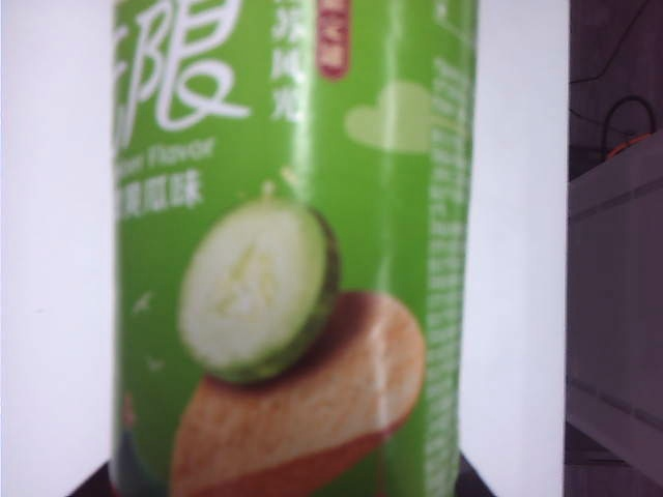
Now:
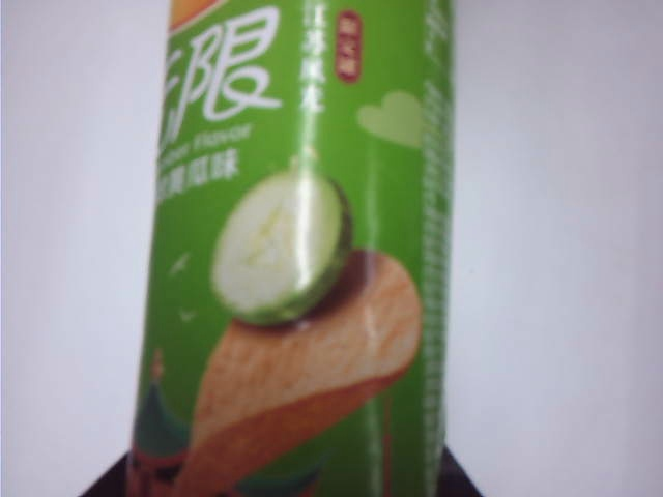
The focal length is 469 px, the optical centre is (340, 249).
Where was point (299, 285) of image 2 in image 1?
moved
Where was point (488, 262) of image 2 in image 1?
hidden
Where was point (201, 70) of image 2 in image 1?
moved
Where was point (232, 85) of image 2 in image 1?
moved
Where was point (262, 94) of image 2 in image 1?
moved
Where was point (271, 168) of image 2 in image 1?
moved
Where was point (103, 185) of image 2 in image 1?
out of view
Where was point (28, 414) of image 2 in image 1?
out of view
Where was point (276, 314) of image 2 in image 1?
moved
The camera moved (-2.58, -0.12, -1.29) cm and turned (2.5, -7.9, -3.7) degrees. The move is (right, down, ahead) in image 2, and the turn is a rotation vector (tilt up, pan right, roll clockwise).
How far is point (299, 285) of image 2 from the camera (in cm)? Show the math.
Match in image 1: it moved, so can't triangulate
Depth by eye ≈ 6.9 cm
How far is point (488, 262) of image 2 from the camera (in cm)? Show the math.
Match in image 1: hidden, so can't triangulate
Depth by eye ≈ 28.0 cm
